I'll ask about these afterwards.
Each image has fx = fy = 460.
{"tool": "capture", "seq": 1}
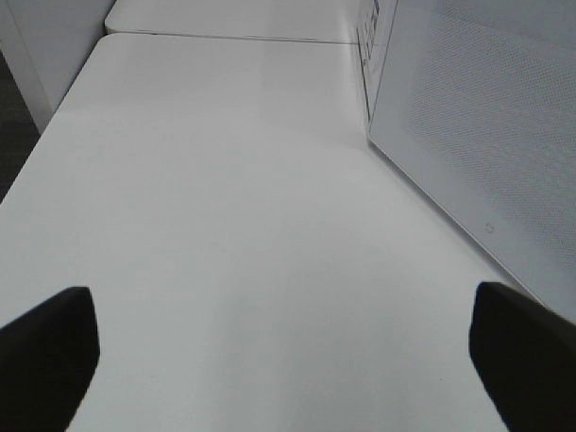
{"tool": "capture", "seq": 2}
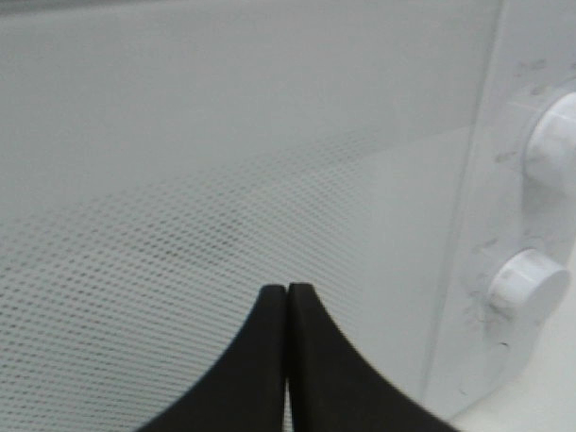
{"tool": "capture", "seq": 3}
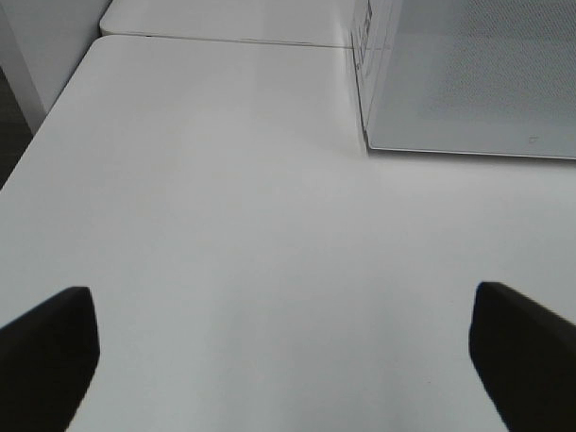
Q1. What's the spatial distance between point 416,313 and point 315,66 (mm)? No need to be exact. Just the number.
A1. 384

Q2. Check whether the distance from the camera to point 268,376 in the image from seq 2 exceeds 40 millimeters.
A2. yes

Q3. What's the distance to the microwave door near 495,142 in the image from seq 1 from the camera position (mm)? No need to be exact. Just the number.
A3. 379

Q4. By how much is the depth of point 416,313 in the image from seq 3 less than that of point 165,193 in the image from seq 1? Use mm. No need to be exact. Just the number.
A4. 84

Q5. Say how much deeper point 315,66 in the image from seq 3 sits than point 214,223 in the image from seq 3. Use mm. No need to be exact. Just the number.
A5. 182

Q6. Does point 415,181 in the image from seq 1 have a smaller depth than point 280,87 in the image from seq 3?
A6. yes

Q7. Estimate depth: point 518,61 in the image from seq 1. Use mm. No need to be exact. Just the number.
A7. 335

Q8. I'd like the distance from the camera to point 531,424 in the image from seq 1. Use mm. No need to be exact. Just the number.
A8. 100

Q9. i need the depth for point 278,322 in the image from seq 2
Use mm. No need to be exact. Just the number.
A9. 97

